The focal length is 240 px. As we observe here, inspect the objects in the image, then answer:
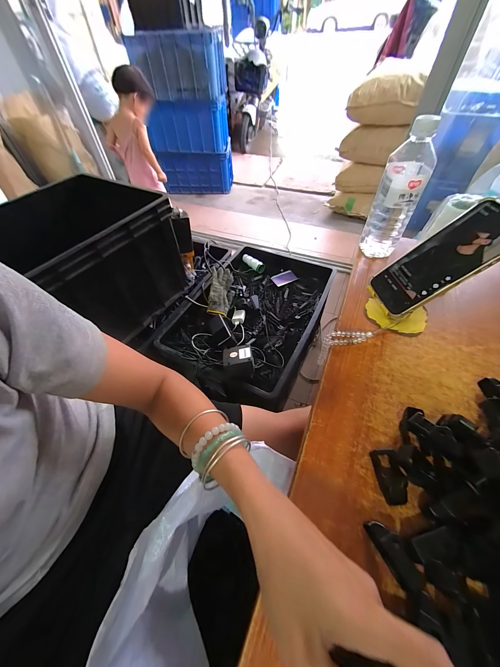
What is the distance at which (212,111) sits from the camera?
5.665 ft

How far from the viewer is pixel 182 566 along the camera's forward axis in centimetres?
35.4

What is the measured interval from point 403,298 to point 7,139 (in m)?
2.77

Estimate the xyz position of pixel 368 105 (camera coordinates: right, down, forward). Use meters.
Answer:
(0.651, -1.250, 1.345)

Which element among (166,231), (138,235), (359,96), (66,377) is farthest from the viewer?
(359,96)

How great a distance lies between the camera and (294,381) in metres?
0.98

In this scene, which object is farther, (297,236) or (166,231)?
(297,236)

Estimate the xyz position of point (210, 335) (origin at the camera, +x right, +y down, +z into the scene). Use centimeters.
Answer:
(-13.5, 0.8, 83.4)

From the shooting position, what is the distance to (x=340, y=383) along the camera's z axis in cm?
33.0

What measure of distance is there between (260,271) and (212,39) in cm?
167.4

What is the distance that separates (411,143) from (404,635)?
1.752ft

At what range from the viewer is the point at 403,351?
0.36 meters

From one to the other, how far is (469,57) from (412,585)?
138.1cm

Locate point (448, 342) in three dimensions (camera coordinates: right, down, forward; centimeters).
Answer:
(29.8, 1.3, 36.8)

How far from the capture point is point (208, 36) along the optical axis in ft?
4.88

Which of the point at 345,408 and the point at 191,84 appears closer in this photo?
the point at 345,408

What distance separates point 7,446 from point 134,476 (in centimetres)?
21.9

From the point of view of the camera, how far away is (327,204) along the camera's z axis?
6.019 ft

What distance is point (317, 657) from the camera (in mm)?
138

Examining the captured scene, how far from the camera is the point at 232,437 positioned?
0.789ft

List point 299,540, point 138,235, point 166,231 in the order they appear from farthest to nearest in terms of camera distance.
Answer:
point 166,231 → point 138,235 → point 299,540

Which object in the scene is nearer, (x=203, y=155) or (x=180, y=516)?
(x=180, y=516)

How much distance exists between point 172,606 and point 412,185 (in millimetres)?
727
